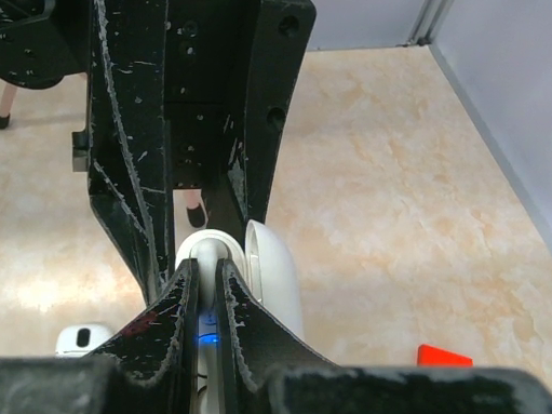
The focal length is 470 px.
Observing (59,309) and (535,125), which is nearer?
(59,309)

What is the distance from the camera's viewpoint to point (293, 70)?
16.9 centimetres

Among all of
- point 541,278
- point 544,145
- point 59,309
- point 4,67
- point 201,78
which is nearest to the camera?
point 201,78

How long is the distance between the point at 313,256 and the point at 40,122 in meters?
0.392

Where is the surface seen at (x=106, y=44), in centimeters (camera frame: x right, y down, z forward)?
(-5.3, -5.1, 14.0)

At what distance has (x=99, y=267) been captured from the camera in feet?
1.604

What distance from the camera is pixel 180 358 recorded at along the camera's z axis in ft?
0.246

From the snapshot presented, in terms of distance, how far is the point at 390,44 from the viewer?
838 mm

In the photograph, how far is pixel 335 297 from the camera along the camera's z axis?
514mm

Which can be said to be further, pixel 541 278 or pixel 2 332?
pixel 541 278

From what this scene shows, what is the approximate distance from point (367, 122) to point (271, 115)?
20.51 inches

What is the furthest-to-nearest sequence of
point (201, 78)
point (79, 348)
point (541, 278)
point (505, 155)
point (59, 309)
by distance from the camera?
point (505, 155), point (541, 278), point (59, 309), point (79, 348), point (201, 78)

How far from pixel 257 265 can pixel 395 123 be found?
577 millimetres

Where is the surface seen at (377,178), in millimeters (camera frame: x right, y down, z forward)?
(128, -36, 617)

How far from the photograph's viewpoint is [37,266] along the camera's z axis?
0.477 m

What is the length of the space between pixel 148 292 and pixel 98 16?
9.4cm

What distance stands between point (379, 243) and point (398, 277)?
4.4cm

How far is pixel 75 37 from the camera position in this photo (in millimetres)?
237

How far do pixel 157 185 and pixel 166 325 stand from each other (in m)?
0.075

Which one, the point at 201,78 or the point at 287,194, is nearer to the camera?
the point at 201,78

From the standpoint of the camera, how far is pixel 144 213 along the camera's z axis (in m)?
0.155

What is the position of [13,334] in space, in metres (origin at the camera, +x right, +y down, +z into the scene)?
(-0.260, 0.127, 0.435)

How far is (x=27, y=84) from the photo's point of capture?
0.260 meters
